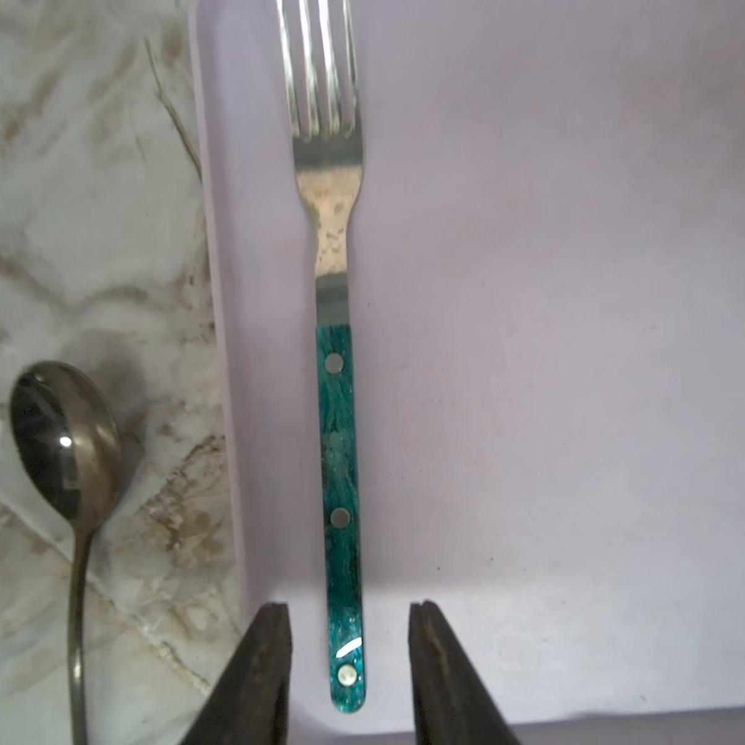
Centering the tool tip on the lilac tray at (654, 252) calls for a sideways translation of 97 mm right.
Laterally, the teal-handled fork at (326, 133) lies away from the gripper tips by 10 mm left.
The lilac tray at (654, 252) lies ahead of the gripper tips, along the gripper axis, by 76 mm.
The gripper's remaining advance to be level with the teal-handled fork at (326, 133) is 100 mm.
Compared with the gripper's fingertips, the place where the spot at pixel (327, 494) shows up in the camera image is higher.
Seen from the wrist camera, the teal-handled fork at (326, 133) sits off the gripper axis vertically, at 95 mm up.
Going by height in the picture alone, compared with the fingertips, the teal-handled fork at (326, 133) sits higher.
